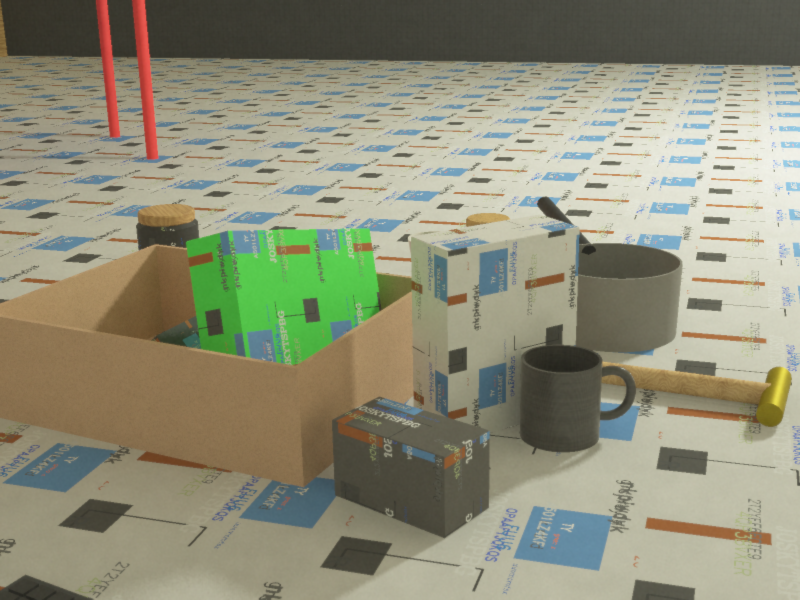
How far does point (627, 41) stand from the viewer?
446.8 cm

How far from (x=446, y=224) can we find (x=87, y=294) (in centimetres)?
82.4

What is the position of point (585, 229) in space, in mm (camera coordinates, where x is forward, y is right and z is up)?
(1915, 328, 125)

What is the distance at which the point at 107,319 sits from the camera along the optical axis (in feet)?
4.375

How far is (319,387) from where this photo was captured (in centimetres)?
102.3

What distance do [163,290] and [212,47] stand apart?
3835mm

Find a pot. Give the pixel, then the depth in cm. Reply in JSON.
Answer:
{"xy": [623, 301], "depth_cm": 131.7}

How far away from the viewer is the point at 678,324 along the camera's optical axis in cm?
143.2

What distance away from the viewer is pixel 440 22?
4676 mm

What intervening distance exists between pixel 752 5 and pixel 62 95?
105.04 inches

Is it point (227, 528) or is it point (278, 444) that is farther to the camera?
point (278, 444)

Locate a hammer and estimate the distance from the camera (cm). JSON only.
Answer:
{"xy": [716, 388], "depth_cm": 118.2}

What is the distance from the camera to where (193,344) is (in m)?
1.190

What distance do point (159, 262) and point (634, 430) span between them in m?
0.650

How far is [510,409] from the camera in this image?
3.708 feet

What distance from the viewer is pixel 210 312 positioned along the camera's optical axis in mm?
1086

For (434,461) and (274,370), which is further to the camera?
(274,370)

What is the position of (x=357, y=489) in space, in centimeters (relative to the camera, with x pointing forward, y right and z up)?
(98.0, -3.8, -17.2)

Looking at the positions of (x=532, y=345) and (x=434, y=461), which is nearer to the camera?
(x=434, y=461)
